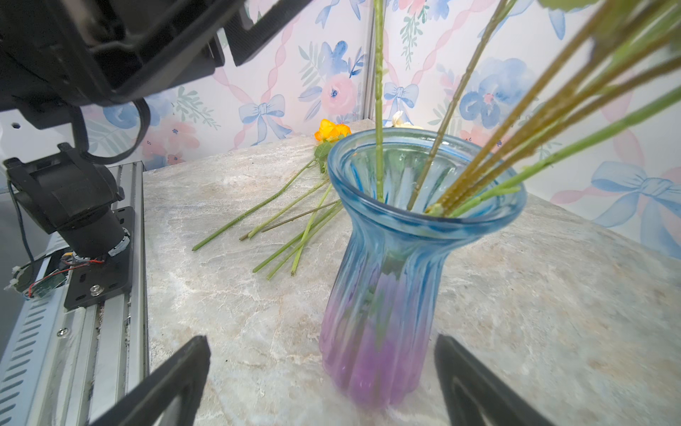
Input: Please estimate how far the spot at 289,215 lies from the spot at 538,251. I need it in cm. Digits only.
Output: 42.1
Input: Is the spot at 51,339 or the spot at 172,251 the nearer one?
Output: spot at 51,339
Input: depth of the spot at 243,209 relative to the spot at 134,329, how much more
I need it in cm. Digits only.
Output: 17.5
